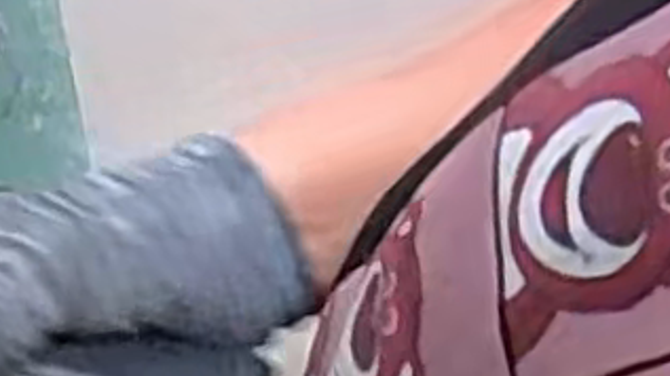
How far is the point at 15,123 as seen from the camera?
1618mm

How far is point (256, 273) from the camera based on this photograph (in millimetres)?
376

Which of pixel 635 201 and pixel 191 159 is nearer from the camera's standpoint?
pixel 635 201

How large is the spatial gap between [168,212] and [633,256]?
15.3cm

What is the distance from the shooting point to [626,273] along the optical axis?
24.0cm

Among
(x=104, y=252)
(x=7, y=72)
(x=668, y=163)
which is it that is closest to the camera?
(x=668, y=163)

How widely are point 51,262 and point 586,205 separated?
150mm

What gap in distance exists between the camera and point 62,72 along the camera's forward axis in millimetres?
1661

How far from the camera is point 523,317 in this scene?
0.830ft

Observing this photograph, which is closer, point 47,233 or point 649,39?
point 649,39

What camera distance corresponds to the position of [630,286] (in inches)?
9.41

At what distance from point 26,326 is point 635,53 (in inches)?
6.56

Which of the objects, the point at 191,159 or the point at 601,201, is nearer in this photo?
the point at 601,201

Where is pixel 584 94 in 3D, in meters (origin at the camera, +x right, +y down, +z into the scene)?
(0.046, -0.017, 0.261)

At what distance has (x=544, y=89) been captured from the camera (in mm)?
272

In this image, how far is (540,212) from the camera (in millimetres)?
257

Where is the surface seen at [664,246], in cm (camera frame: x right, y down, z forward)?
(5.6, 1.0, 23.7)

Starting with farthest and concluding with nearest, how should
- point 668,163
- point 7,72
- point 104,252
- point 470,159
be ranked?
point 7,72 > point 104,252 > point 470,159 > point 668,163

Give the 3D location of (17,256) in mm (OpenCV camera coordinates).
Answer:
(-79, 17, 345)

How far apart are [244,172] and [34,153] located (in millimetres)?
1279

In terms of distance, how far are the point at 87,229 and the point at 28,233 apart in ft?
0.051

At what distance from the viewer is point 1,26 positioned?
1.665 metres

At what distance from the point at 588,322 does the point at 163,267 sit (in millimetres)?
147
